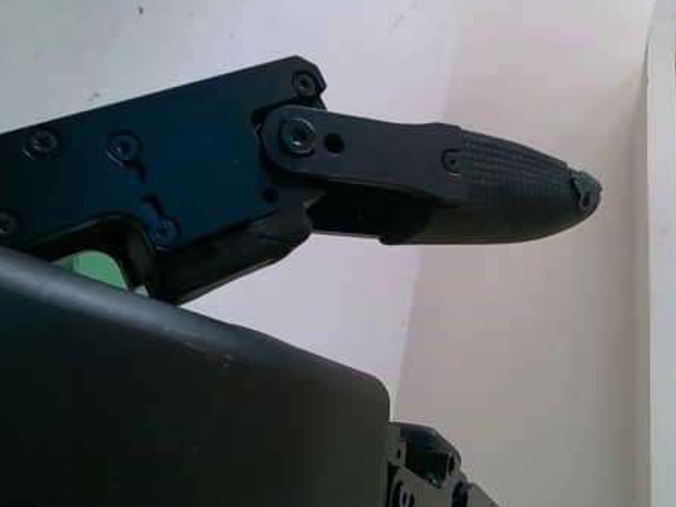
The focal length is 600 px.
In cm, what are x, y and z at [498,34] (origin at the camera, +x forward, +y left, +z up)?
(87.8, -24.0, 32.7)

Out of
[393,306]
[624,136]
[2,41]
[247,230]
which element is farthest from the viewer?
[624,136]

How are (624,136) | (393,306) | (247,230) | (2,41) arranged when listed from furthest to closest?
(624,136) > (393,306) > (2,41) > (247,230)

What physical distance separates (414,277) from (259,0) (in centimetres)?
37.2

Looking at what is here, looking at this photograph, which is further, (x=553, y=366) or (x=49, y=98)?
(x=553, y=366)

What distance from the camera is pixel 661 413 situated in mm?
527

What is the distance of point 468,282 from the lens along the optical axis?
69.2 centimetres

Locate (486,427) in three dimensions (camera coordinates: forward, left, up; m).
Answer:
(0.636, -0.157, -0.183)

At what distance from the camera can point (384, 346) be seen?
558mm

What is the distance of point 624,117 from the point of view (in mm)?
801

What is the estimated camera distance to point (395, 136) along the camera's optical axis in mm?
96

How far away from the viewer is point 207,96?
0.089 meters

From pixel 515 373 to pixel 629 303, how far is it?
0.522 feet

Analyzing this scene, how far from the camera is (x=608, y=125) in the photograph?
0.796 metres

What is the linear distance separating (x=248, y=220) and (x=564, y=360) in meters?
0.640

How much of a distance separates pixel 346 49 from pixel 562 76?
0.498 m

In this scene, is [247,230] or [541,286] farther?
[541,286]

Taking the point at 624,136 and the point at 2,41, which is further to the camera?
the point at 624,136

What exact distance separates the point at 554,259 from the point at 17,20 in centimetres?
63.1

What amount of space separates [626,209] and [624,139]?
114mm

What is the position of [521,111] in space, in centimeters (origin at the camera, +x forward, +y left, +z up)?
(81.4, -25.2, 19.5)

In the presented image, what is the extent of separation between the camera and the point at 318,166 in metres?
0.090

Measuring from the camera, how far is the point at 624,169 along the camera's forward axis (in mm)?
763
